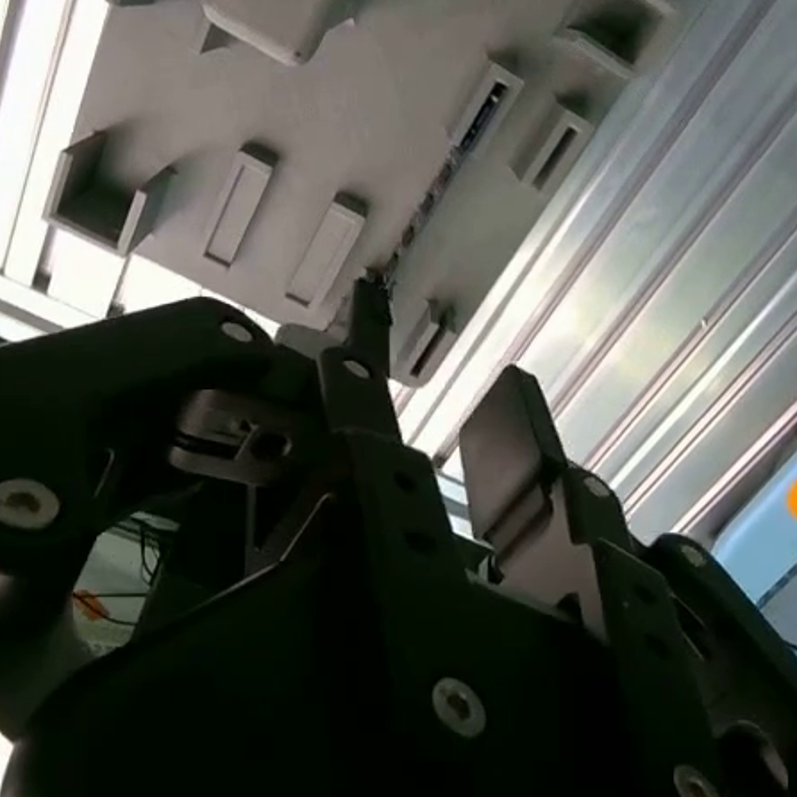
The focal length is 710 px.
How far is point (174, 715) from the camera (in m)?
0.060
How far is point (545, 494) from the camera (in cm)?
12.6
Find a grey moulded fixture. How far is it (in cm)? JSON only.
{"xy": [115, 217], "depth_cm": 32.7}
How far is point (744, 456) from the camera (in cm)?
41.2
